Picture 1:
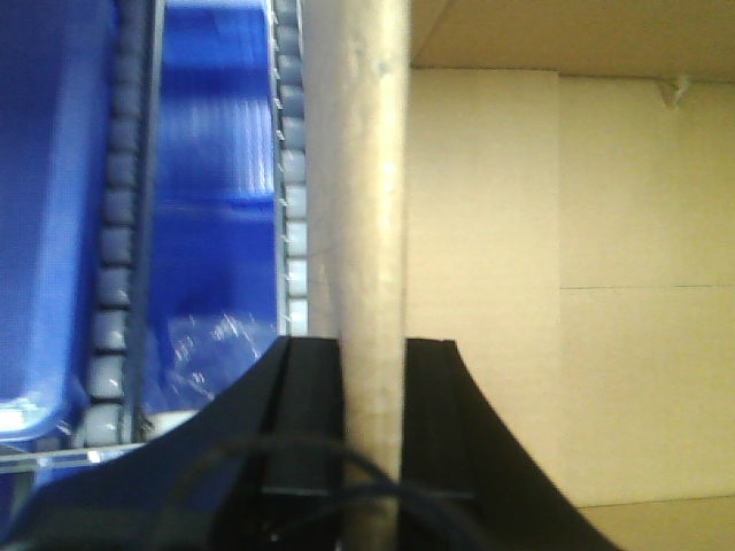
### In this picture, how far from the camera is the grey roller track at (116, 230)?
47.5 cm

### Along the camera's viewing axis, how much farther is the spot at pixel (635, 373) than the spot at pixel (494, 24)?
6.4 cm

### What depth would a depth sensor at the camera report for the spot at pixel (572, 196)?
34.1 cm

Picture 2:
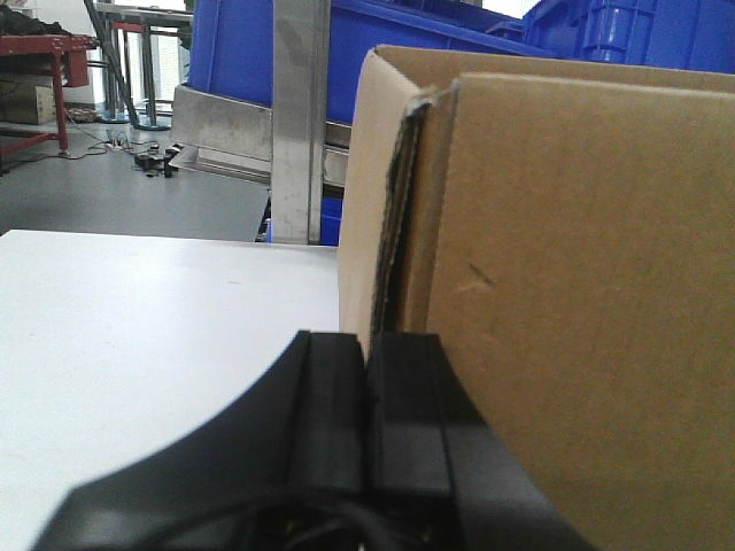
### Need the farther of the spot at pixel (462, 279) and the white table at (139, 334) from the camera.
the white table at (139, 334)

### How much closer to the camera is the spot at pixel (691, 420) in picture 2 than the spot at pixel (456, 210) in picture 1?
19.6 cm

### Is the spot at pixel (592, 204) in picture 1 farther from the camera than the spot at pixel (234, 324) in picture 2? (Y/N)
N

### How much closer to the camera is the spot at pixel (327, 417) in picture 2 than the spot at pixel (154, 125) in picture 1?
40.2 cm

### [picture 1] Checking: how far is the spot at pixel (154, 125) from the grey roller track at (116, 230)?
9.3 cm

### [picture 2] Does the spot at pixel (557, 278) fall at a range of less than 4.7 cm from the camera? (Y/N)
N

